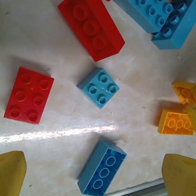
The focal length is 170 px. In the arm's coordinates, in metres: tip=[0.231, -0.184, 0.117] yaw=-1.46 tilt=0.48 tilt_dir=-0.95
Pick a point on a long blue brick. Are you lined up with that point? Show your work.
Long blue brick: at (101, 168)
Where the gripper would land: (53, 109)
Offset right in the picture ≈ 0.048 m
Offset up in the picture ≈ -0.072 m
Picture right, in the arm's axes = (cos(yaw), sin(yaw)) = (cos(-1.46), sin(-1.46)) = (0.111, -0.994)
Picture up, in the arm's axes = (-sin(yaw), cos(yaw)) = (0.994, 0.111)
Move = offset right × picture right + offset up × picture up = 0.048 × (0.111, -0.994) + (-0.072) × (0.994, 0.111) = (-0.066, -0.056) m
Target = tip + move = (0.231, -0.184) + (-0.066, -0.056) = (0.165, -0.240) m
Length of the move = √((-0.066)² + (-0.056)²) = 0.087 m
Lined up (within 0.02 m)? 0.087 ≥ 0.02, so no
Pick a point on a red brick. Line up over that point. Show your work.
Red brick: at (29, 96)
Where the gripper would land: (53, 109)
Offset right in the picture ≈ -0.026 m
Offset up in the picture ≈ 0.021 m
Picture right, in the arm's axes = (cos(yaw), sin(yaw)) = (cos(-1.46), sin(-1.46)) = (0.111, -0.994)
Picture up, in the arm's axes = (-sin(yaw), cos(yaw)) = (0.994, 0.111)
Move = offset right × picture right + offset up × picture up = -0.026 × (0.111, -0.994) + 0.021 × (0.994, 0.111) = (0.018, 0.028) m
Target = tip + move = (0.231, -0.184) + (0.018, 0.028) = (0.249, -0.156) m
Length of the move = √(0.018² + 0.028²) = 0.033 m
Lined up before the move (within 0.02 m)? 0.033 ≥ 0.02, so no
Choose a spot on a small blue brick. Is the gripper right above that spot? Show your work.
Small blue brick: at (98, 87)
Where the gripper would land: (53, 109)
Offset right in the picture ≈ 0.043 m
Offset up in the picture ≈ 0.024 m
Picture right, in the arm's axes = (cos(yaw), sin(yaw)) = (cos(-1.46), sin(-1.46)) = (0.111, -0.994)
Picture up, in the arm's axes = (-sin(yaw), cos(yaw)) = (0.994, 0.111)
Move = offset right × picture right + offset up × picture up = 0.043 × (0.111, -0.994) + 0.024 × (0.994, 0.111) = (0.029, -0.040) m
Target = tip + move = (0.231, -0.184) + (0.029, -0.040) = (0.260, -0.224) m
Length of the move = √(0.029² + (-0.040)²) = 0.049 m
Lined up (within 0.02 m)? 0.049 ≥ 0.02, so no
